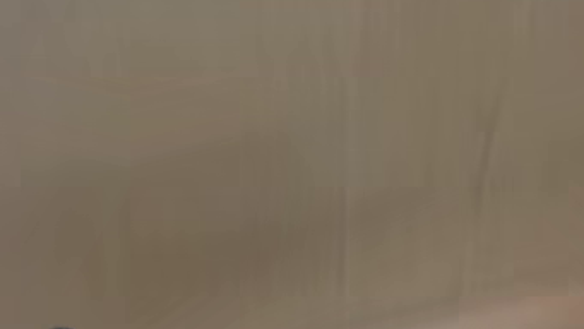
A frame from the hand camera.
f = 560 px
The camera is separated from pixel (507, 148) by 21 in.
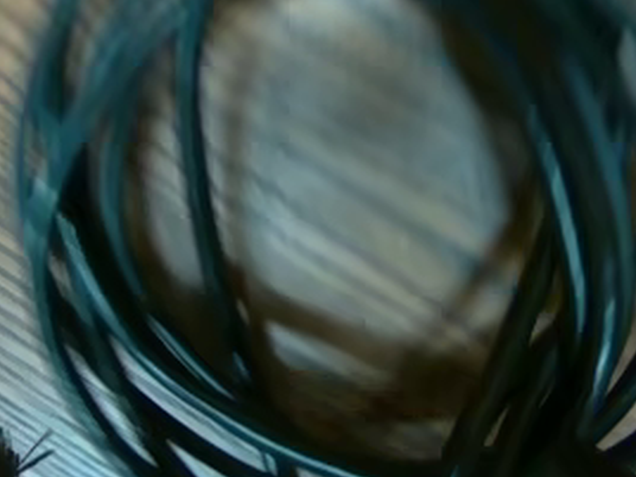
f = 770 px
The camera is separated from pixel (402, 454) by 6 in.
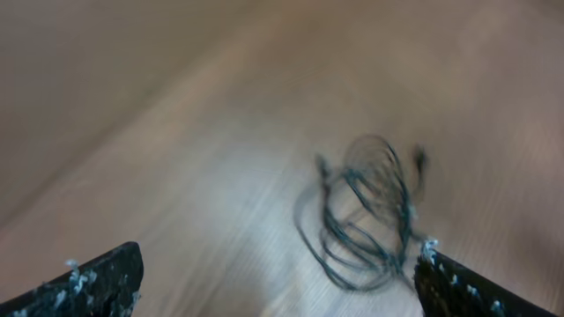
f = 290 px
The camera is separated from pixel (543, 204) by 19 in.
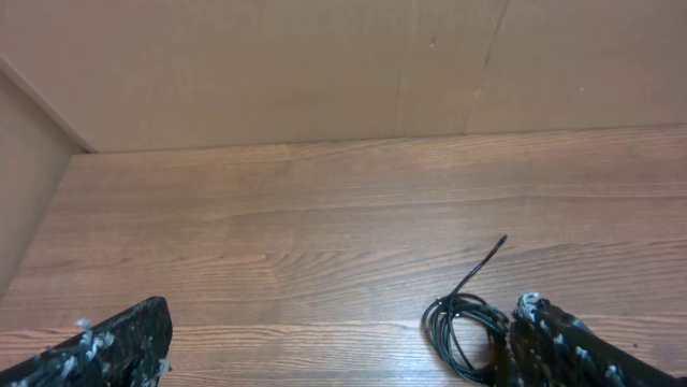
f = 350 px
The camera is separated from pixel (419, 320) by 22 in.
